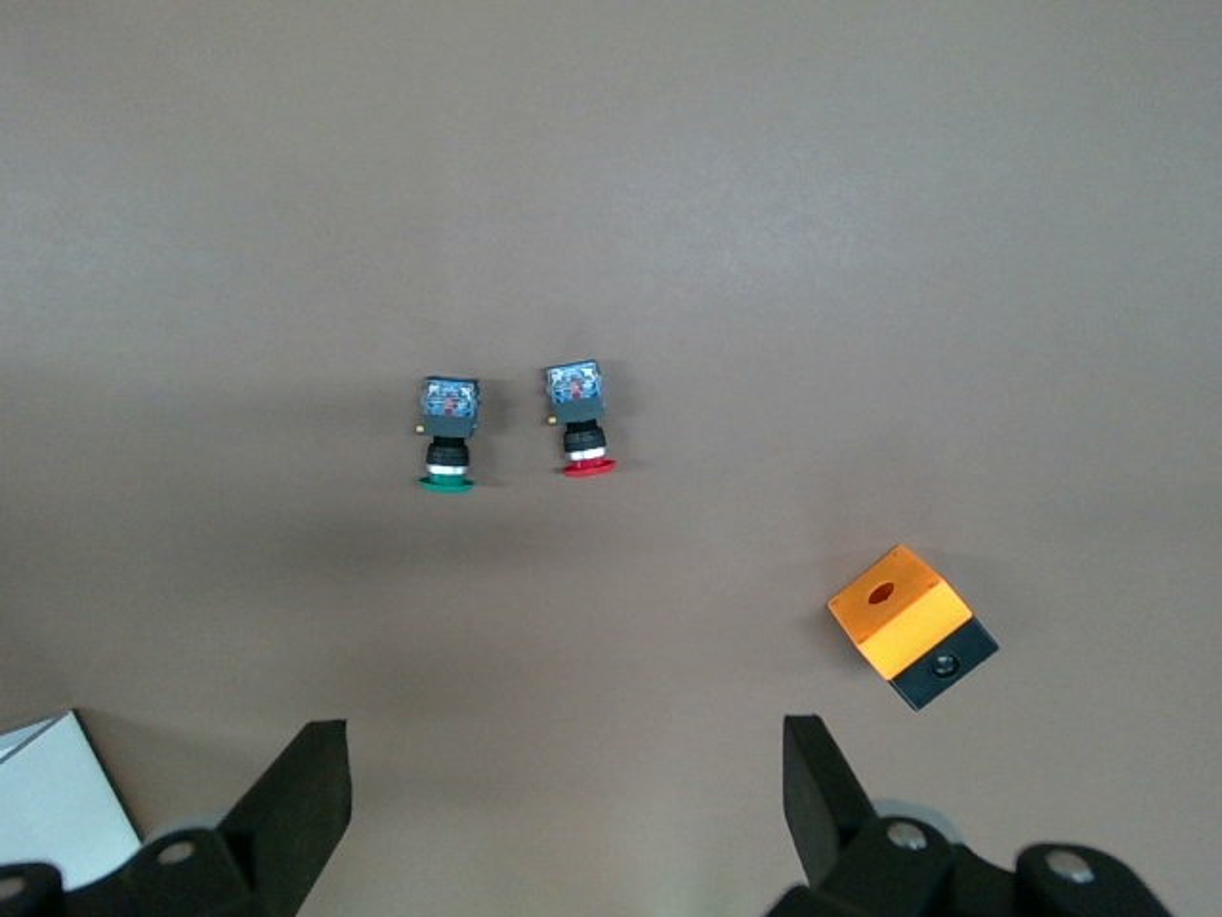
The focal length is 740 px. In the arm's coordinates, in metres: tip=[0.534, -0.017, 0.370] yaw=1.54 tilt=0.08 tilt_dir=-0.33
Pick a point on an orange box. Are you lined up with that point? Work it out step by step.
Orange box: at (911, 625)
Where the gripper would land: (606, 450)
Error right in the picture: about 0.198 m
Error up in the picture: about -0.109 m
Picture right, in the arm's axes = (cos(yaw), sin(yaw)) = (cos(1.54), sin(1.54)) = (0.031, 1.000)
Picture up, in the arm's axes = (-sin(yaw), cos(yaw)) = (-1.000, 0.031)
Move = error right * picture right + error up * picture up = 0.198 * (0.031, 1.000) + (-0.109) * (-1.000, 0.031) = (0.115, 0.195) m
Target = tip + move = (0.534, -0.017) + (0.115, 0.195) = (0.649, 0.178) m
Length of the move = sqrt(0.115^2 + 0.195^2) = 0.226 m
Lined up (within 0.02 m)? 0.226 >= 0.02, so no
